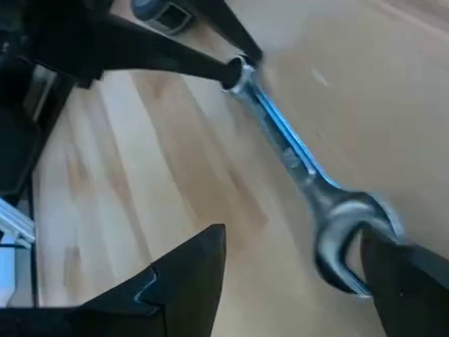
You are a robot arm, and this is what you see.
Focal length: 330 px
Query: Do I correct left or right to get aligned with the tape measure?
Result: My answer: left.
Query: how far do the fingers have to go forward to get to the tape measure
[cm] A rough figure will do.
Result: Close to 14 centimeters.
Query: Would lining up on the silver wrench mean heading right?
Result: Yes.
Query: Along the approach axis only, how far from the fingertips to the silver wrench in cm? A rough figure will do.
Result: 1 centimeter or so.
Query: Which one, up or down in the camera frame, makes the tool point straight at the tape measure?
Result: In the picture, up.
